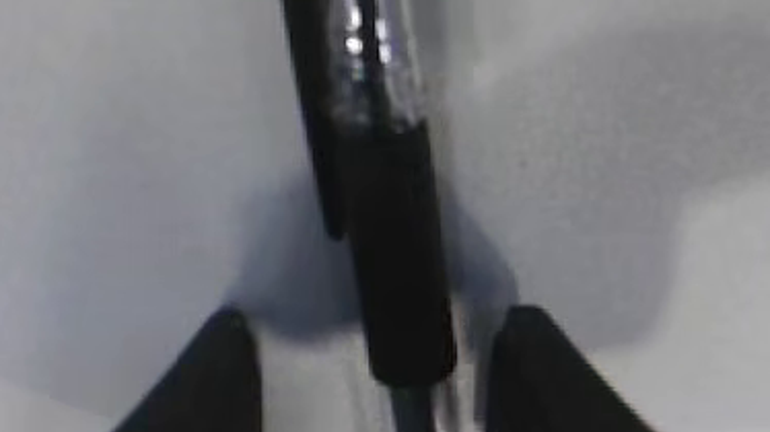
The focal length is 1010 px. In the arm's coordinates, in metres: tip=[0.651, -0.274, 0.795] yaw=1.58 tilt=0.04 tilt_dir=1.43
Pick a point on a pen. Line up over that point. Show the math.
Pen: pixel (379, 149)
Spot straight below the gripper: (368, 339)
Error right in the image ≈ 0.001 m
Error up in the image ≈ 0.028 m
Image right, in the arm's axes = (cos(yaw), sin(yaw)) = (cos(1.58), sin(1.58)) = (-0.009, 1.000)
Image up, in the arm's axes = (-sin(yaw), cos(yaw)) = (-1.000, -0.009)
Move = error right * image right + error up * image up = 0.001 * (-0.009, 1.000) + 0.028 * (-1.000, -0.009) = (-0.028, 0.001) m
Goal = tip + move = (0.651, -0.274) + (-0.028, 0.001) = (0.623, -0.273) m
Length of the move = sqrt((-0.028)^2 + 0.001^2) = 0.028 m
Lined up to begin with (within 0.02 m)? 0.028 >= 0.02, so no
